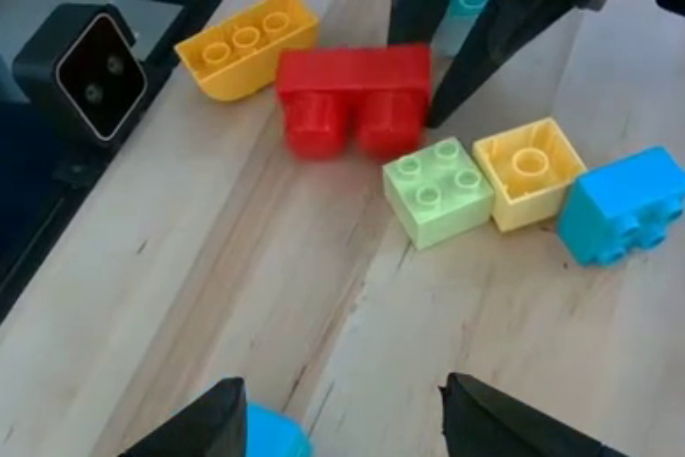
Relative to my fingertips, how far to the side is the blue block near (624, 206)? Right by 9.5 cm.
What is the remaining forward travel for the fingers to reach the red block near (350, 88)? 15.5 cm.
does the gripper need to shift right to line up with the light green block near (436, 185) Yes.
vertical offset, wrist-cam image, gripper line to the light green block near (436, 185) Up by 2.5 cm.
